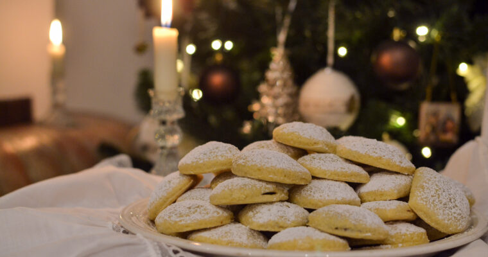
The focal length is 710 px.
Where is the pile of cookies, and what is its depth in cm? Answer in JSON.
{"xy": [307, 194], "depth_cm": 57.7}
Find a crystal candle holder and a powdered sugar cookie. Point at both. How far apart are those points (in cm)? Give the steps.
Crystal candle holder: pixel (167, 130), depth ≈ 76.9 cm
Powdered sugar cookie: pixel (306, 240), depth ≈ 53.7 cm
Difference in the image plane ≈ 15.4 cm
Depth difference = 76.9 - 53.7 = 23.2 cm
Total distance = √(difference in the image plane² + depth difference²) = √(15.4² + 23.2²) = 27.8 cm
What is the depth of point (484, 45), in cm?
93.6
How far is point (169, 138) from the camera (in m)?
0.768
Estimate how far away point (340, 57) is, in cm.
104.2
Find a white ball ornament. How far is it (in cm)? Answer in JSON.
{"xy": [329, 99], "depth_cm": 93.4}
